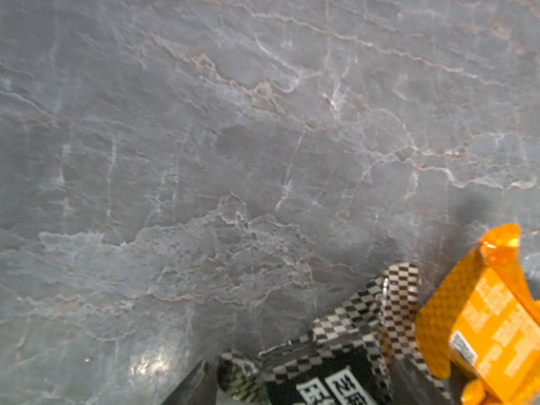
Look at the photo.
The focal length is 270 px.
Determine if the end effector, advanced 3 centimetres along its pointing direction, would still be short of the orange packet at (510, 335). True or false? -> false
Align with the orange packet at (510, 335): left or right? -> right
